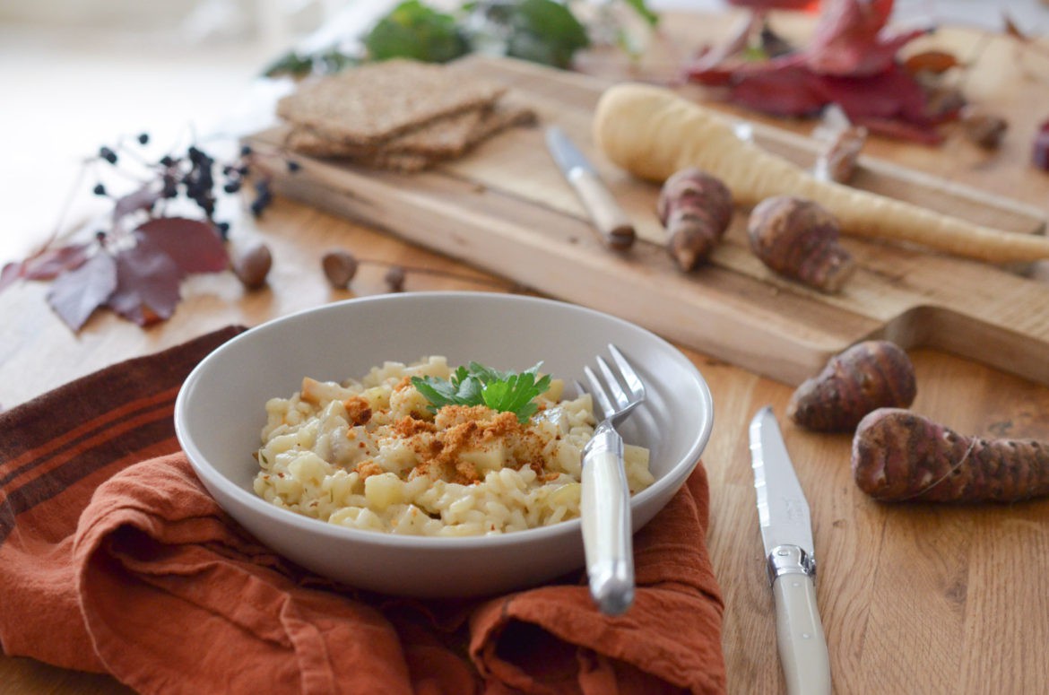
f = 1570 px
Query: For this image, determine the depth of the table knife at (591, 190).
Result: 0.890 metres
Query: What is the length of the parsley leaf garnish at (486, 389) at its widest or tallest, whichever is longer?
Result: 0.054 metres
Query: Figure out the length of the crispbread cracker at (417, 140).
Result: 0.149 metres
Query: What's the distance between the fork at (610, 488) and the table knife at (591, 190)?
Result: 0.377 metres
Query: ok so the crispbread cracker at (417, 140) and the fork at (610, 488), which one is further away from the camera in this shot
Result: the crispbread cracker
